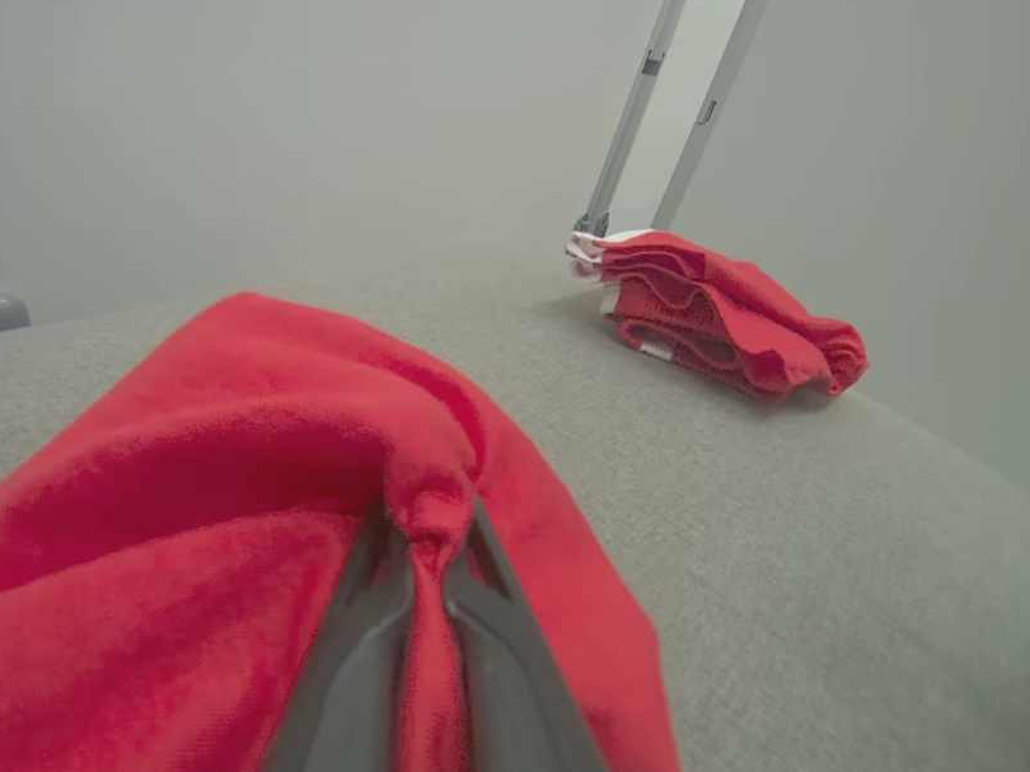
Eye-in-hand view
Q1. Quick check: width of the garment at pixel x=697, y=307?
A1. 6.3 cm

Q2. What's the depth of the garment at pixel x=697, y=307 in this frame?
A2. 33.2 cm

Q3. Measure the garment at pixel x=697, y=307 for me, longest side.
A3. 17.9 cm

